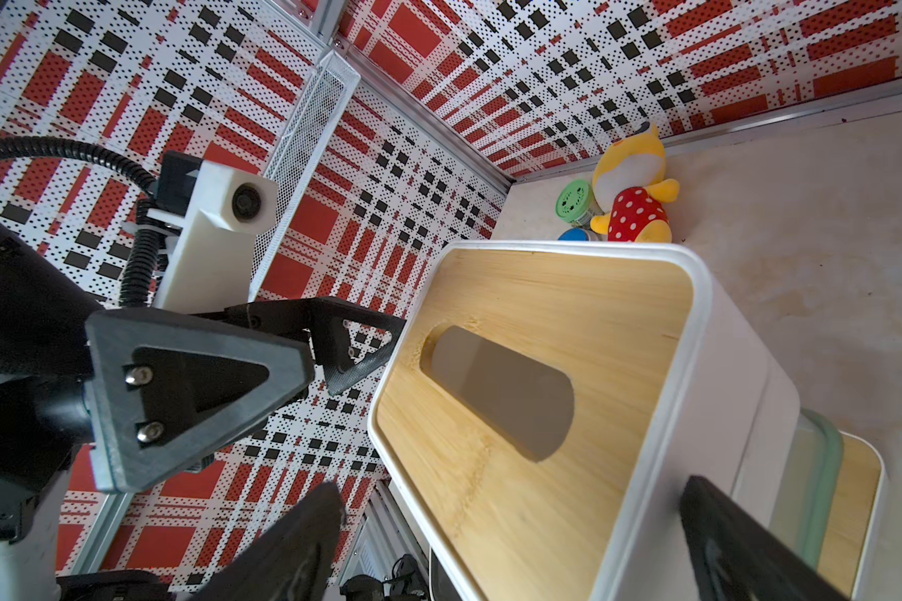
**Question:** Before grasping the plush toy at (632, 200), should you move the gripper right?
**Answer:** yes

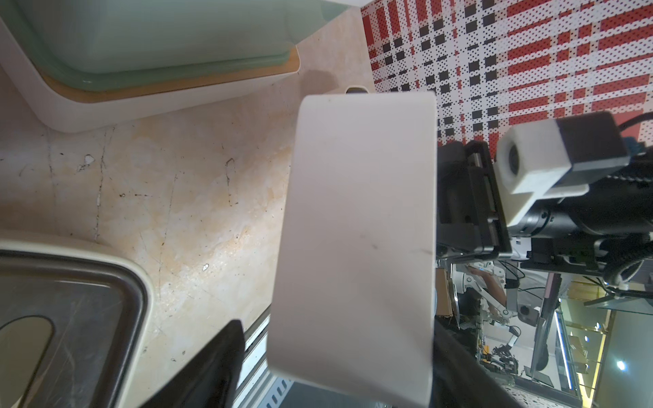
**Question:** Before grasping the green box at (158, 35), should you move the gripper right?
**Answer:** no

